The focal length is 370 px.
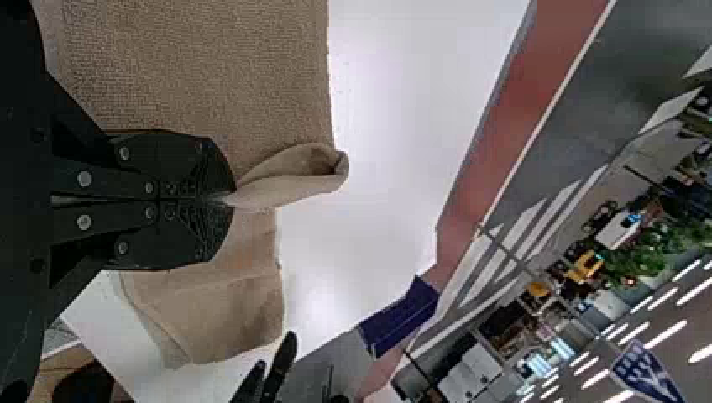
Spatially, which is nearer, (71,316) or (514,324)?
(71,316)

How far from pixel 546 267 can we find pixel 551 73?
6.472m

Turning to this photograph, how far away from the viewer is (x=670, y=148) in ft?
23.085

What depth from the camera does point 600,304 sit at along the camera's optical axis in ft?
30.101

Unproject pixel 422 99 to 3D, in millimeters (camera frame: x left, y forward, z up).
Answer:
(-84, 463, 128)

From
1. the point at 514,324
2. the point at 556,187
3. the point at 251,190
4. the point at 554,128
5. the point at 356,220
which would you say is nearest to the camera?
the point at 251,190

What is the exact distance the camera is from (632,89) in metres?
3.713

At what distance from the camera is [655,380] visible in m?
2.572

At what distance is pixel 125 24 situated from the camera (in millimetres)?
226

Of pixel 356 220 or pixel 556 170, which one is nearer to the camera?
pixel 356 220

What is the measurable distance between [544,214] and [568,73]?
2813 millimetres

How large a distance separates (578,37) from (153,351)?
2.883m

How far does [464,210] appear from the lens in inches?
138.36

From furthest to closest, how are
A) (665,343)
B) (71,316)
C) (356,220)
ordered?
(665,343)
(356,220)
(71,316)

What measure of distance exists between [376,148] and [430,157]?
131 mm

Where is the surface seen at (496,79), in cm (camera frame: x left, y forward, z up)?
(-20.8, 53.7, 17.8)

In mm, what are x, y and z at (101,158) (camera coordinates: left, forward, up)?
(109, 155, 18)

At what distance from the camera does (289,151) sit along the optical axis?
1.119ft

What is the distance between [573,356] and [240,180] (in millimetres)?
9768

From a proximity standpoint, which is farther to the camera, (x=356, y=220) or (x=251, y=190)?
(x=356, y=220)

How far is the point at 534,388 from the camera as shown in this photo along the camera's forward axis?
772.5 centimetres

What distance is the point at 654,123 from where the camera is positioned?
5336mm

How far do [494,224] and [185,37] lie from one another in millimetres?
3969
